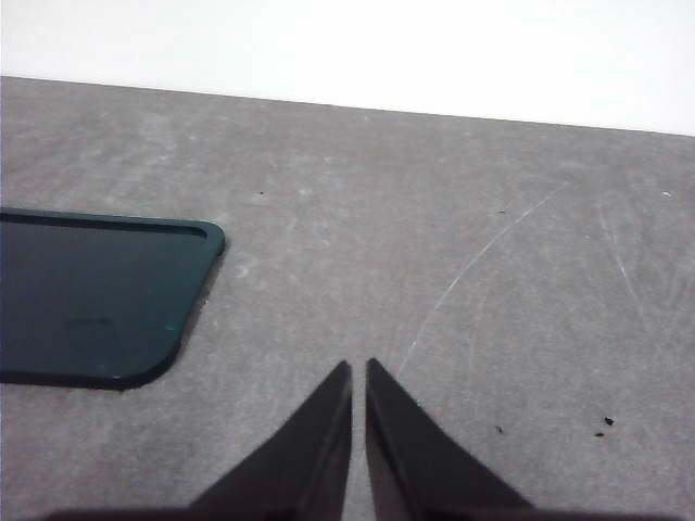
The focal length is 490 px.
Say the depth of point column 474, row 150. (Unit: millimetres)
587 mm
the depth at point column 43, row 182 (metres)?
0.429 m
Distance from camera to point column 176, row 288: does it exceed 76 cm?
no
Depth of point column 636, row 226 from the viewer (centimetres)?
45.6 cm
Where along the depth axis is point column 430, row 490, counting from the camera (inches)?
2.8 in
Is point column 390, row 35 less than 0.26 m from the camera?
no
